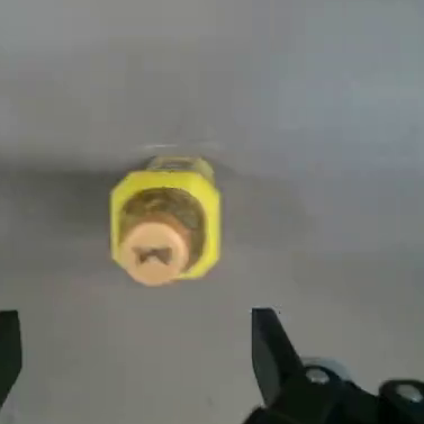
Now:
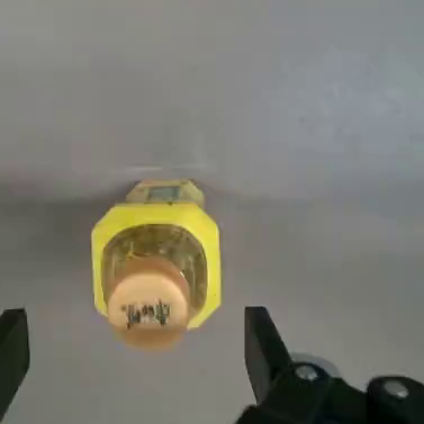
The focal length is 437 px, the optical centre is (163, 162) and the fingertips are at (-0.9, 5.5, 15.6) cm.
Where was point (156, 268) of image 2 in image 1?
[163, 221]
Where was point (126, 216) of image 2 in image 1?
[140, 180]
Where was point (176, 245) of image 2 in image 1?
[181, 207]
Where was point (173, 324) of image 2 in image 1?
[175, 264]
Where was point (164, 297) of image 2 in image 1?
[169, 243]
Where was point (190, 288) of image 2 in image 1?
[192, 241]
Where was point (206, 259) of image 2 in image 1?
[207, 220]
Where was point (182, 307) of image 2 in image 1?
[183, 252]
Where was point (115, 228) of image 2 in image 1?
[131, 190]
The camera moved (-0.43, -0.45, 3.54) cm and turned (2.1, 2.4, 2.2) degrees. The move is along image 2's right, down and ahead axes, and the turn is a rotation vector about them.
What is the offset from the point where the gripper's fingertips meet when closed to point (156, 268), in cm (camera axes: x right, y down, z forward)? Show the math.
Match in image 1: (163, 221)
Lens distortion: small
Corrected for the turn = (163, 221) rotated by (-2.1, -2.4, -2.2) degrees = (147, 238)
Shift in y = 238 - 268 = -30 px
Pixels from centre = 238 - 162 = 76 px
Depth = (focal length * move down - pixels from centre * move ahead) / shift = (437 * (-0.45) - 76 * 3.54) / (-30) = (-196.65 - 269.04) / (-30) = -465.69 / (-30) = 15.5 cm
Right of the camera = (x - centre x) * depth / focal length = (156 - 163) * 15.5 / 437 = -0.2 cm
Down from the camera = (y - centre y) * depth / focal length = (268 - 162) * 15.5 / 437 = 3.8 cm
From the fingertips = (right, down, depth) - fingertips = (-0.2, 3.8, 15.5) - (-0.9, 5.5, 15.6) = (0.7, -1.7, -0.1) cm
If I closed now, would that point be between the fingertips? maybe
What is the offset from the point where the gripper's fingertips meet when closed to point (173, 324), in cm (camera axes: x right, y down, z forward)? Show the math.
Match in image 1: (175, 264)
Lens distortion: small
Corrected for the turn = (175, 264) rotated by (-2.1, -2.4, -2.2) degrees = (161, 281)
Shift in y = 281 - 324 = -43 px
Pixels from centre = 281 - 162 = 119 px
Depth = (focal length * move down - pixels from centre * move ahead) / shift = (437 * (-0.45) - 119 * 3.54) / (-43) = (-196.65 - 421.26) / (-43) = -617.91 / (-43) = 14.4 cm
Right of the camera = (x - centre x) * depth / focal length = (173 - 163) * 14.4 / 437 = 0.3 cm
Down from the camera = (y - centre y) * depth / focal length = (324 - 162) * 14.4 / 437 = 5.3 cm
From the fingertips = (right, down, depth) - fingertips = (0.3, 5.3, 14.4) - (-0.9, 5.5, 15.6) = (1.2, -0.2, -1.2) cm
If I closed now, would that point be between the fingertips? yes
